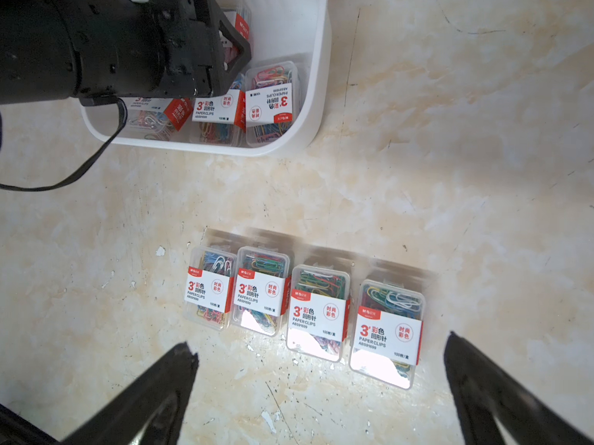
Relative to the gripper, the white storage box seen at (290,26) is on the left.
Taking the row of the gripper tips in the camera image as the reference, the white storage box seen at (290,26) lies above it.
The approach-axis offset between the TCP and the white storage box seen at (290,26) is 25.6 centimetres.
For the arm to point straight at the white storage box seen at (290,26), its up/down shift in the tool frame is 12.6 centimetres up.
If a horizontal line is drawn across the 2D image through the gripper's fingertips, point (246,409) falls below it.
